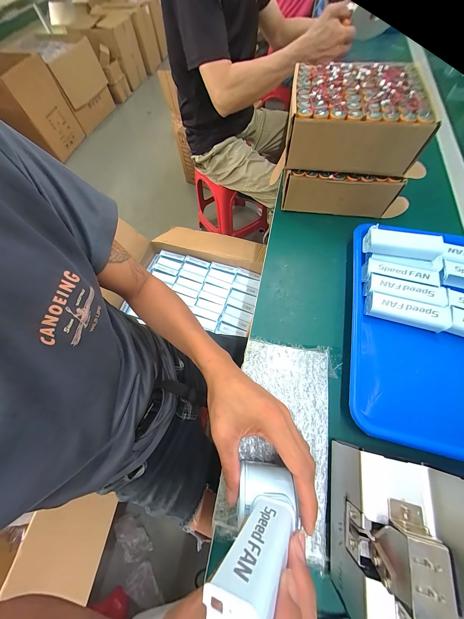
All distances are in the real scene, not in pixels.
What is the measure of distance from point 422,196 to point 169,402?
2.052 ft

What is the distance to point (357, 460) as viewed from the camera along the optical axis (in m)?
0.24

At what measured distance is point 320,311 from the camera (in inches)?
13.21

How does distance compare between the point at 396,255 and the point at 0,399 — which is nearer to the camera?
the point at 0,399

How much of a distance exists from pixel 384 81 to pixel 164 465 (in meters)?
0.76

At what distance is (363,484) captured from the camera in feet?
0.77

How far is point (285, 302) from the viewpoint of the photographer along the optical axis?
1.138 feet

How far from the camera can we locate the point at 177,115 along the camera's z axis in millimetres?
1226

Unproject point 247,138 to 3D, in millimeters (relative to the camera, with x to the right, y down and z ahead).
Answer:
(65, -705, 872)

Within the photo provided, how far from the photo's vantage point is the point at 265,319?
33.5 centimetres

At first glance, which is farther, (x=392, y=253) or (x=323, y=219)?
(x=323, y=219)

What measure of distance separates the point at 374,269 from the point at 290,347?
0.18 meters

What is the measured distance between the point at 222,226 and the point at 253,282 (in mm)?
596

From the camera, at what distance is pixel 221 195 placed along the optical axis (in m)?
1.04

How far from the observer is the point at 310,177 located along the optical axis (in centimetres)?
35.8

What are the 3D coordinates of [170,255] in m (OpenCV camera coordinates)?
(-0.248, -0.220, 0.859)

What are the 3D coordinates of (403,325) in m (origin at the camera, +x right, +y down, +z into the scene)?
(0.254, 0.023, 0.313)

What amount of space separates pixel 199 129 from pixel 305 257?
0.72 m

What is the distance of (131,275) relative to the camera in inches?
13.06

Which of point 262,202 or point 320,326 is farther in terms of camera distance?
point 262,202

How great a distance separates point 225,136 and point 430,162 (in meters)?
0.67

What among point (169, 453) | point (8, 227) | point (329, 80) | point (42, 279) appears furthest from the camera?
point (169, 453)

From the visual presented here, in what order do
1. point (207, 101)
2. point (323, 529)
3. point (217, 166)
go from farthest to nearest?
point (217, 166)
point (207, 101)
point (323, 529)
